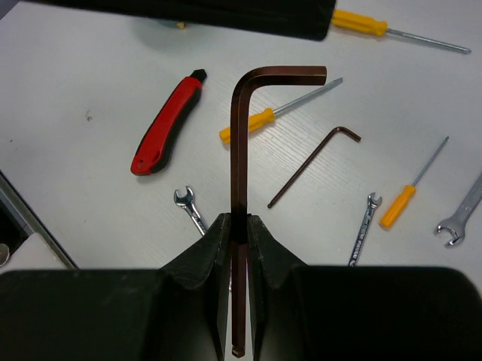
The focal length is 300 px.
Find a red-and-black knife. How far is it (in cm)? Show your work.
Location: (154, 150)
Opposite edges: (156, 116), (181, 128)
Apparent size = sqrt((181 - 156)^2 + (128 - 116)^2) = 28 px
Real size: about 3.2 cm
Distance from the camera = focal length * real size / apparent size = 300 * 3.2 / 28 = 34.3 cm
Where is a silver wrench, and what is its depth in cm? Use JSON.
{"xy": [184, 202], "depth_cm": 34.5}
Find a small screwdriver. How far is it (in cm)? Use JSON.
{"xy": [397, 207], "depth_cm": 29.5}
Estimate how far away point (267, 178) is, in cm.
33.6
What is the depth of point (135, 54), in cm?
42.1
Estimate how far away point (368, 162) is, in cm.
32.0
